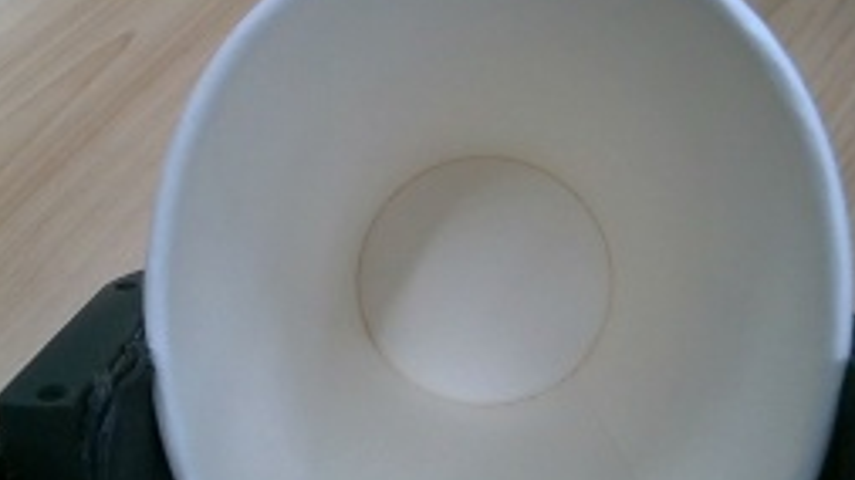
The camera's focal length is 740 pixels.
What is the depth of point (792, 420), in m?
0.081
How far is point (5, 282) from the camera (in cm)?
21.2
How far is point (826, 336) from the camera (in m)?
0.079
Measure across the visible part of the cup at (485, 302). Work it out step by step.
Physical span ~ 7.6 cm
Endpoints: (147, 302), (849, 302)
Apparent span = 849 - 147 = 702 px
